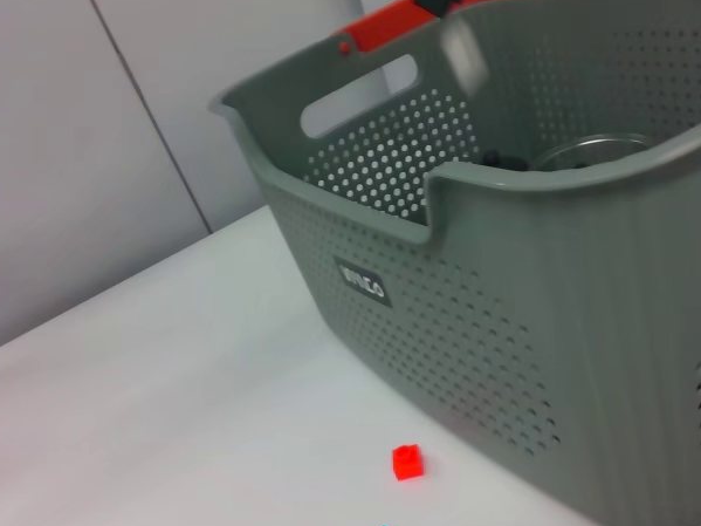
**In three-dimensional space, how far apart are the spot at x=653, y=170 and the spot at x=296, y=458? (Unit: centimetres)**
Approx. 30.3 centimetres

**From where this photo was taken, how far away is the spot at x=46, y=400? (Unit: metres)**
Approx. 0.611 metres

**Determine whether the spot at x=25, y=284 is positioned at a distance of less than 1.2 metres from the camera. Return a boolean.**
True

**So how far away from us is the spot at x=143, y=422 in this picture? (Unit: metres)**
Approx. 0.533 metres

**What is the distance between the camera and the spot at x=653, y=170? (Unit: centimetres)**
Approx. 20.8 centimetres

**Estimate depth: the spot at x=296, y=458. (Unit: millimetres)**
Approx. 443 millimetres

